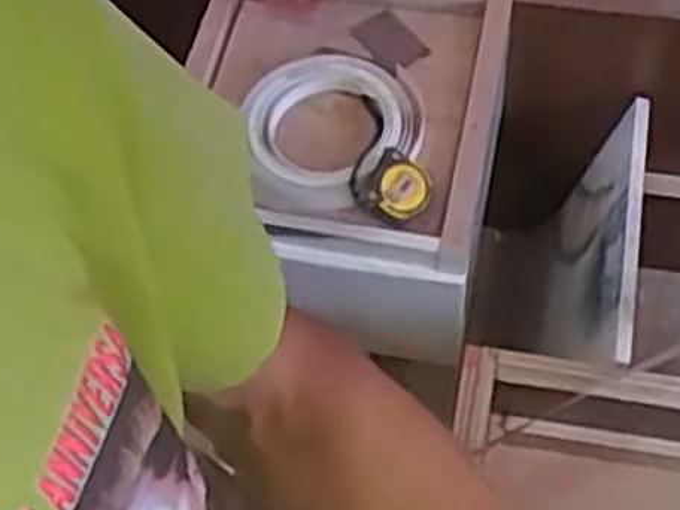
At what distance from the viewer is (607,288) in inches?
50.89

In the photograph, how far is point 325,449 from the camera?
1.402 feet

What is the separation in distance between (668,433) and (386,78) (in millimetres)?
516

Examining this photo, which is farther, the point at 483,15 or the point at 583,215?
the point at 583,215

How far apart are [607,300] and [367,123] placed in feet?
1.205

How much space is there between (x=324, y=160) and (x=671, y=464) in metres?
0.547

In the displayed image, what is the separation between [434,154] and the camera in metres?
1.178

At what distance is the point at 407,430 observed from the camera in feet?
1.372

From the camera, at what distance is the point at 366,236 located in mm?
1115

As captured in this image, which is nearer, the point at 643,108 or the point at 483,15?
the point at 483,15

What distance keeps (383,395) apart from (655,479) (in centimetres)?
93.4

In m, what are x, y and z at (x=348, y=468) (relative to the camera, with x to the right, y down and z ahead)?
(0.003, 0.084, 0.421)

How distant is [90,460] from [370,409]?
17.5 cm

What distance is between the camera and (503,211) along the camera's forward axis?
5.796 feet

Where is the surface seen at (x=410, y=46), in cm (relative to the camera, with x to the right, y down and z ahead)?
(8.4, -24.7, 126.6)

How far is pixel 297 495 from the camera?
0.431 m

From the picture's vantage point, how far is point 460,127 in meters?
1.172

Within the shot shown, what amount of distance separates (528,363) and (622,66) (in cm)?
57.8

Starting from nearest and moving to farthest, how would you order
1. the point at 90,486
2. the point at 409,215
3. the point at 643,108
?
the point at 90,486, the point at 409,215, the point at 643,108

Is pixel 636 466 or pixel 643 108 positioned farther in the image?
pixel 643 108

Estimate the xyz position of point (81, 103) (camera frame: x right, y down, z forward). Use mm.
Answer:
(-65, -38, 269)

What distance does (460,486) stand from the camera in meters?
0.405

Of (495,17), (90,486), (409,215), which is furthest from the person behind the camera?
(495,17)
